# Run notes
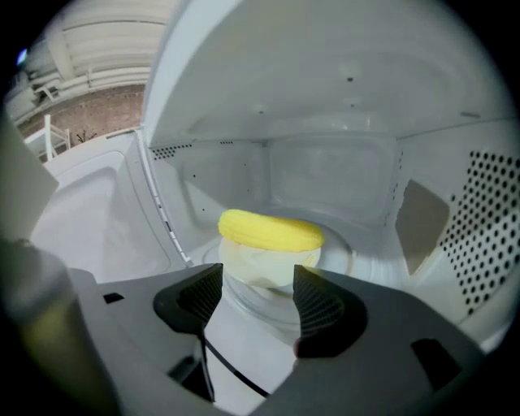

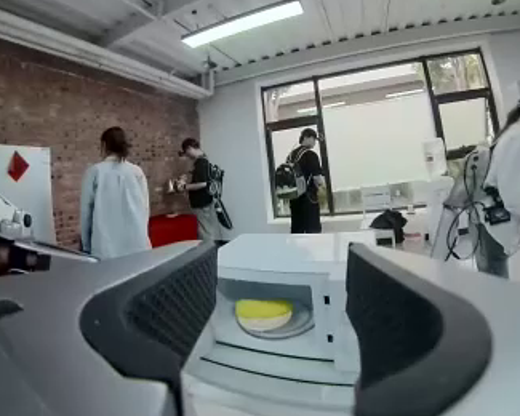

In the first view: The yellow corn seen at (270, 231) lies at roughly 16.2 centimeters from the camera.
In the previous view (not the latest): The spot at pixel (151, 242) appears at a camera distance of 14.7 centimeters.
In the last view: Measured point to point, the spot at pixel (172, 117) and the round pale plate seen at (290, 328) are 359.9 centimeters apart.
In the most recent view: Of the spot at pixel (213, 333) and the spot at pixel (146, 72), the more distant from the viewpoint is the spot at pixel (146, 72).
